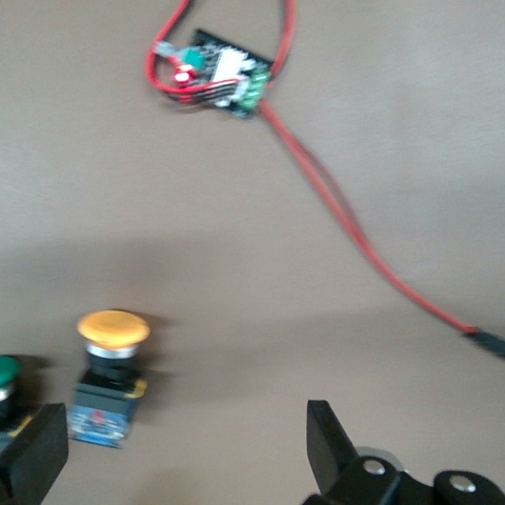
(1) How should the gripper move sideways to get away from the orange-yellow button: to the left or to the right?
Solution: right
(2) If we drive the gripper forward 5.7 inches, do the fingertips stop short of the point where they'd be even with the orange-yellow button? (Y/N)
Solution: N
